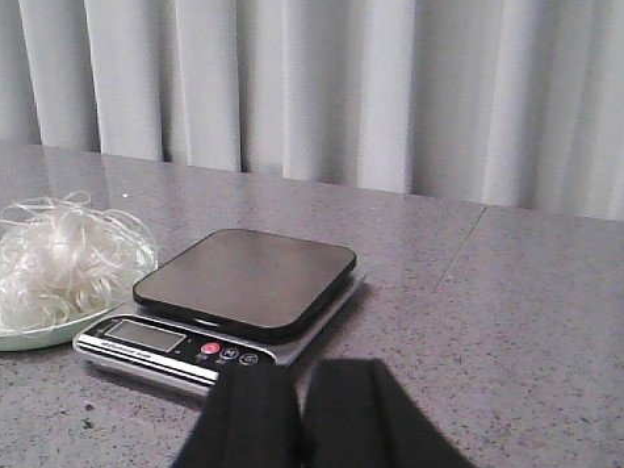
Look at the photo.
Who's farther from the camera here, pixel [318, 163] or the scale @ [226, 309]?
My answer is pixel [318, 163].
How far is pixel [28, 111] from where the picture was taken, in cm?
Estimated at 104.6 cm.
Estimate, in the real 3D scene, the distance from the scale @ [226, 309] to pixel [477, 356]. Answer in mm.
I'd say 178 mm.
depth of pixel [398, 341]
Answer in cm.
I'd say 47.7 cm.
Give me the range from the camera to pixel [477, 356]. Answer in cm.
Close to 45.8 cm.
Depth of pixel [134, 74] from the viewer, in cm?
Estimated at 89.5 cm.
